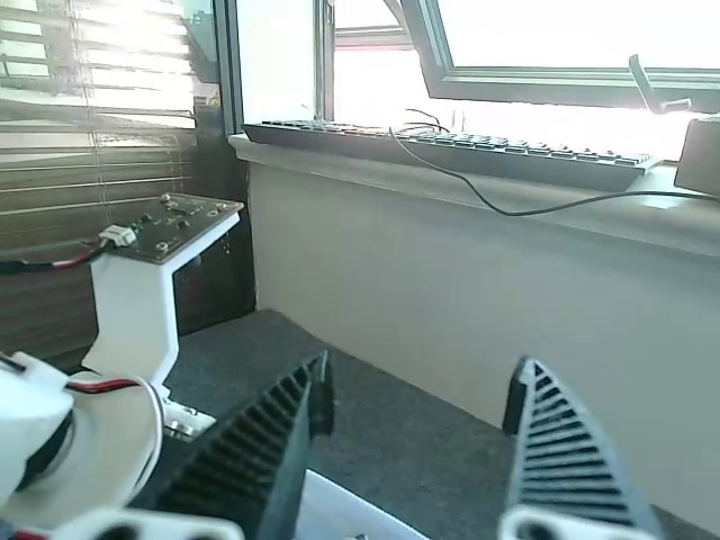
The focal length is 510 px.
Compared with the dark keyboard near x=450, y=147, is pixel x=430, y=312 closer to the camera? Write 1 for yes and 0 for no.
0
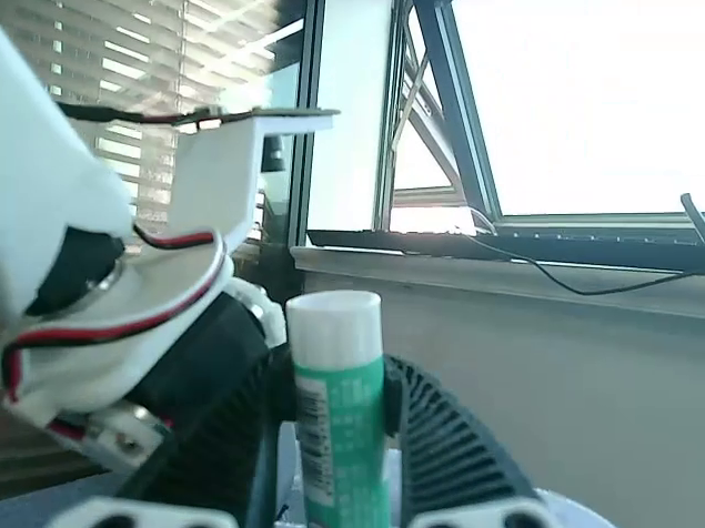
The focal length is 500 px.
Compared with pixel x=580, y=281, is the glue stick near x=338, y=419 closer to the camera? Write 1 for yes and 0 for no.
1
